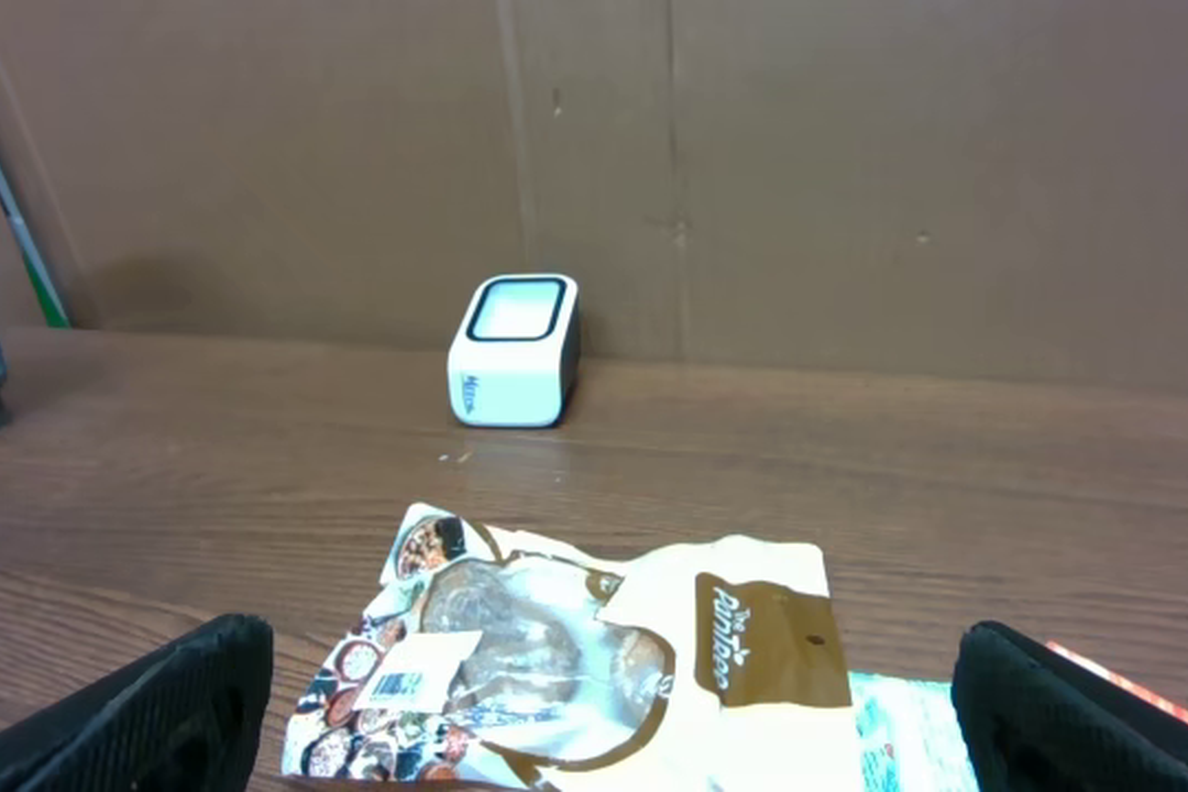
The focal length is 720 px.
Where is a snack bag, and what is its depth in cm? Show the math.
Pixel: (546, 667)
Edges: (343, 639), (844, 665)
Span in the image = √((844 - 343)² + (665 - 639)²) = 502 px
Real span ≈ 22.2 cm
Distance = focal length · real span / span in the image = 720 · 22.2 / 502 = 31.8 cm
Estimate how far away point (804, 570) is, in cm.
35.3
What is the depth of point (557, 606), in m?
0.347
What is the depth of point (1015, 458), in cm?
46.8
